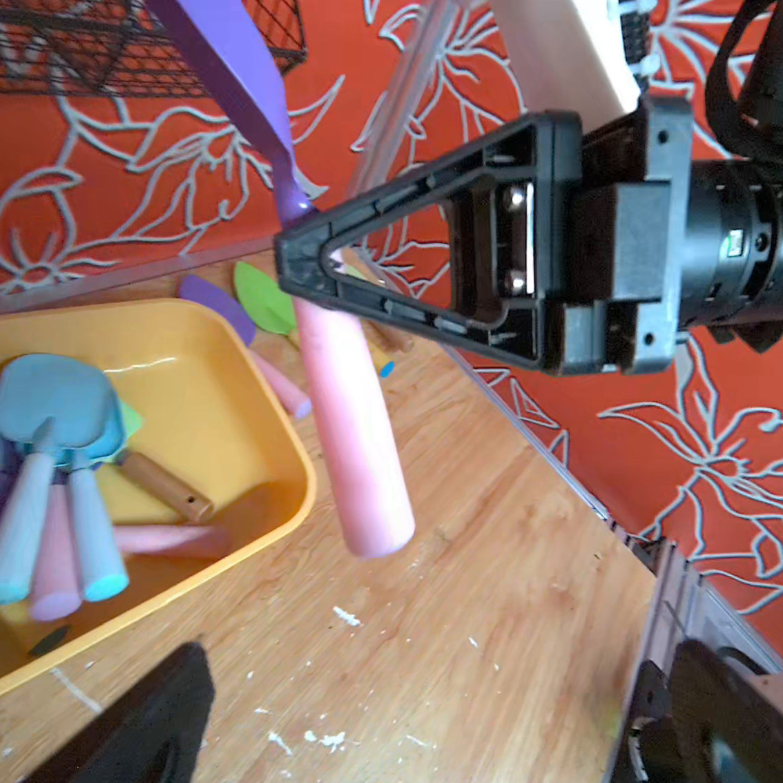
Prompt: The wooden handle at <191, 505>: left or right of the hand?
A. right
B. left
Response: B

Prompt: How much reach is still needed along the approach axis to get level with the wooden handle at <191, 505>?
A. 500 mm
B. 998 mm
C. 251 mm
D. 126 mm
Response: C

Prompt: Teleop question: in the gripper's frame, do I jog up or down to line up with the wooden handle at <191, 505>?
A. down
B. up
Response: A

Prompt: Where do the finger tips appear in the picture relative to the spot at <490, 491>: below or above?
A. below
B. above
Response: A

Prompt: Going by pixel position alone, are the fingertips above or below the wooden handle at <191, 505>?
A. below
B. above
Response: A

